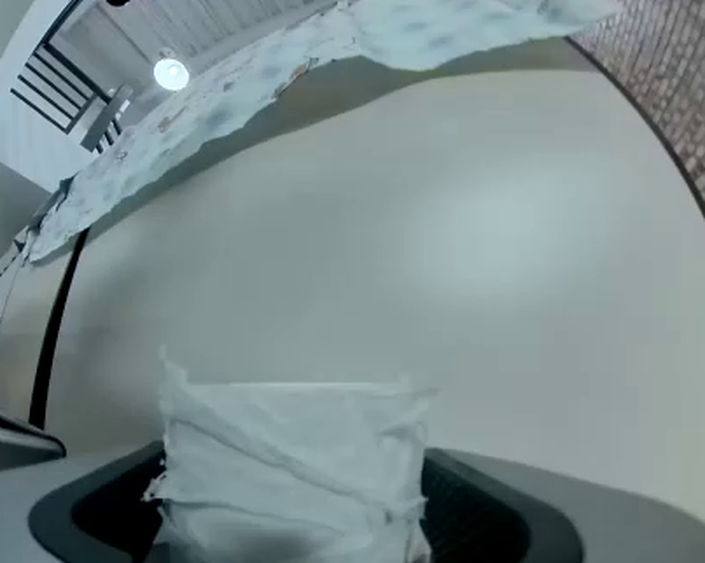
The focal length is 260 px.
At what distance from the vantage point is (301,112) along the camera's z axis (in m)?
0.27

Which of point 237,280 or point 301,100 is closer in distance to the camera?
point 237,280

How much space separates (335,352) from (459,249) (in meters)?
0.10

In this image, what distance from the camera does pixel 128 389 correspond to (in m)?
0.19

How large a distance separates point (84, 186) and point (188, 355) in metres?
0.70

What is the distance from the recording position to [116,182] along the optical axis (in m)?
0.37

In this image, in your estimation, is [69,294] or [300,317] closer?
[300,317]

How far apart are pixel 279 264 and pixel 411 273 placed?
0.317ft

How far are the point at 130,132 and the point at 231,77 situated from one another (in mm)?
399

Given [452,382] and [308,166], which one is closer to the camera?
[452,382]

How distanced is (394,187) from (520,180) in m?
0.09

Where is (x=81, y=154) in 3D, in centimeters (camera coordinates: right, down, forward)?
(-204.8, -111.9, 132.8)

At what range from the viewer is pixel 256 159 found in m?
0.26

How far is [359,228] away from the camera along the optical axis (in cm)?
18.7

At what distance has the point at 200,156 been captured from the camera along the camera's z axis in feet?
1.01

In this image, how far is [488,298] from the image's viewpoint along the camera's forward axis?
146 mm

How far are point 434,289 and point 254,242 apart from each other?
0.479 feet

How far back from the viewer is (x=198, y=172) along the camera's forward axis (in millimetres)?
291

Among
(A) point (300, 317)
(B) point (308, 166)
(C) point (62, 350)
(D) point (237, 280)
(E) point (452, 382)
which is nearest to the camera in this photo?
(E) point (452, 382)

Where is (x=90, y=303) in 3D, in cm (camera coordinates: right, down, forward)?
(-38.7, 2.2, 27.2)

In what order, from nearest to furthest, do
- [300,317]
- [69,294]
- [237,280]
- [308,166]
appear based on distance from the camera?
[300,317] → [237,280] → [308,166] → [69,294]

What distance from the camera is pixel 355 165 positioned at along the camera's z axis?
0.695ft

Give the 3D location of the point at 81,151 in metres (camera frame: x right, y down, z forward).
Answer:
(-2.054, -1.153, 1.327)
